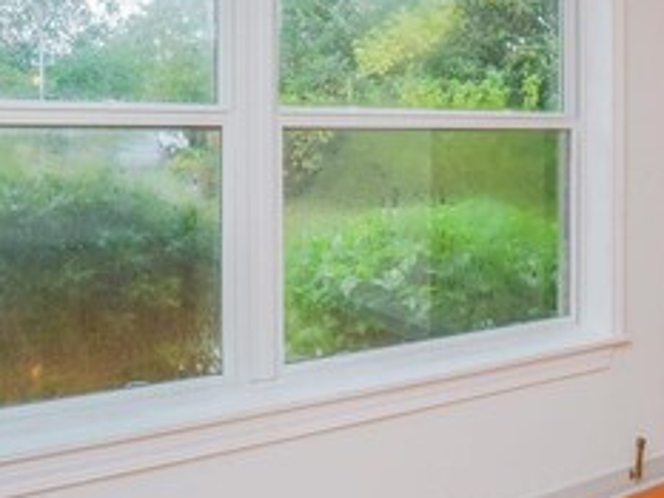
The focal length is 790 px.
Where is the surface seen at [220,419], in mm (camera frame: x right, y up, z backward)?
(-256, -424, -2184)

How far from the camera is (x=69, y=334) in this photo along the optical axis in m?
2.19

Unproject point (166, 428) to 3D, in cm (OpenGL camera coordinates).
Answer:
(-38, -43, -213)

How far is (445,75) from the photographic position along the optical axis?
8.26ft

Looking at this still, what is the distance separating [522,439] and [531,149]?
99 centimetres

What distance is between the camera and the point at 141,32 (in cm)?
214

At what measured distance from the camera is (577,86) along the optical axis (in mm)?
2708

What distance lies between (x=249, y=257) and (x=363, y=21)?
78 centimetres

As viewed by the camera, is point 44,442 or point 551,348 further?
point 551,348

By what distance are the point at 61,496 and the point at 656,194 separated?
2065mm

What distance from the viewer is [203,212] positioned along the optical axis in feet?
7.42

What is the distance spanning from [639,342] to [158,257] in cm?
169

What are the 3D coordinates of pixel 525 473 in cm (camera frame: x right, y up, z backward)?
(66, -74, -263)

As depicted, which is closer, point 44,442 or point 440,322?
point 44,442

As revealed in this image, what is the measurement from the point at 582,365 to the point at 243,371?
45.2 inches

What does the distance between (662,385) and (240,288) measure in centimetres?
164

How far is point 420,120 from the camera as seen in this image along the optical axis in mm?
2478

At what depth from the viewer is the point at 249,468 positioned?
88.9 inches

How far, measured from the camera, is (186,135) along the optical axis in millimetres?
2211

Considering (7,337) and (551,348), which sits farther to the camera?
(551,348)

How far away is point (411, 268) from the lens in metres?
2.57
